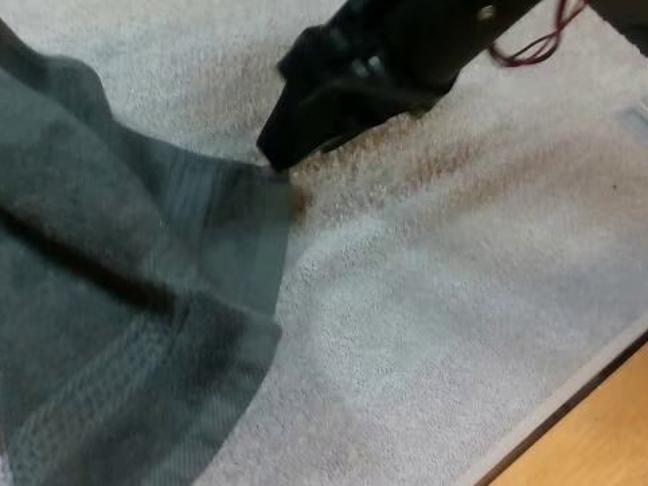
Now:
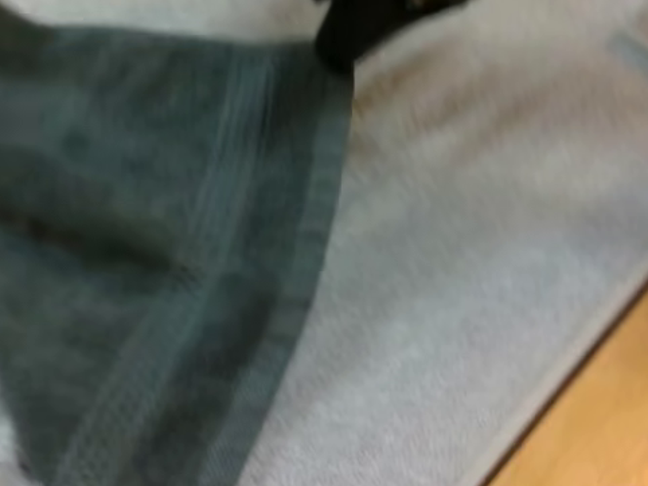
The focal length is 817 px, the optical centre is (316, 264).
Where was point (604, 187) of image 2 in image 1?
[600, 252]
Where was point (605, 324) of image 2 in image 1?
[583, 382]
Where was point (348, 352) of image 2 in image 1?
[335, 370]
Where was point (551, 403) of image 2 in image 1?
[520, 449]
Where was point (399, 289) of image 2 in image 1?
[392, 318]
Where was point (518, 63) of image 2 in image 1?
[535, 123]
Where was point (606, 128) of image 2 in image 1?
[611, 197]
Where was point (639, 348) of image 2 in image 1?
[611, 410]
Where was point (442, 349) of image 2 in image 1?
[424, 381]
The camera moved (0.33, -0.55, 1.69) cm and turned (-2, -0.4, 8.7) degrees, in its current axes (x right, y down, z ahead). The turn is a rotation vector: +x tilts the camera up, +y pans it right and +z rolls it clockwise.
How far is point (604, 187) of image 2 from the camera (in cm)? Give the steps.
Same point in image 1: (600, 252)
Lens distortion: small
With the camera's turn undone = (600, 252) rotated by (2, 0.4, -8.7) degrees = (600, 180)
Disparity in y = 180 - 187 = -7 px, too small to triangulate
Depth ≈ 50.2 cm
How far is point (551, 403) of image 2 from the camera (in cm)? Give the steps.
Same point in image 1: (520, 449)
Lens distortion: small
With the camera's turn undone = (520, 449) rotated by (2, 0.4, -8.7) degrees = (548, 387)
Disparity in y = 387 - 403 = -16 px
Pixels from centre = 387 - 264 = 123 px
Depth = (focal length * move down - pixels from centre * move ahead) / disparity = (817 * (-0.55) - 123 * 1.69) / (-16) = (-449.35 - 207.87) / (-16) = -657.22 / (-16) = 41.1 cm
